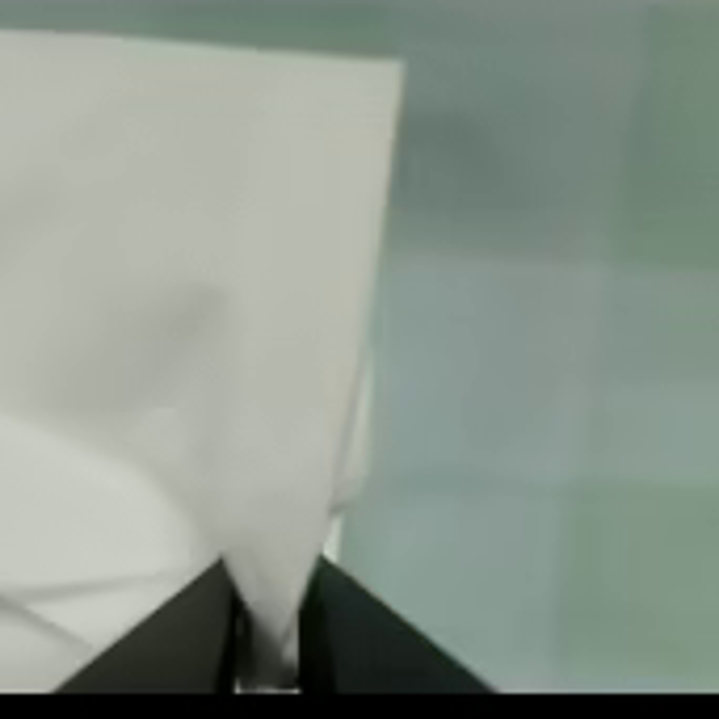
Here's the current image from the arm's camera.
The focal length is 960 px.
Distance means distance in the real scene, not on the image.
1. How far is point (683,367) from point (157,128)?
10.3cm
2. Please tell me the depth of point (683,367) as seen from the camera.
18.0cm
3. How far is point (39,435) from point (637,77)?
12.4cm
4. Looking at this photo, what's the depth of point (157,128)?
17.1cm
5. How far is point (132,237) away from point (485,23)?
7.1cm
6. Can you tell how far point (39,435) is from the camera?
18.1cm
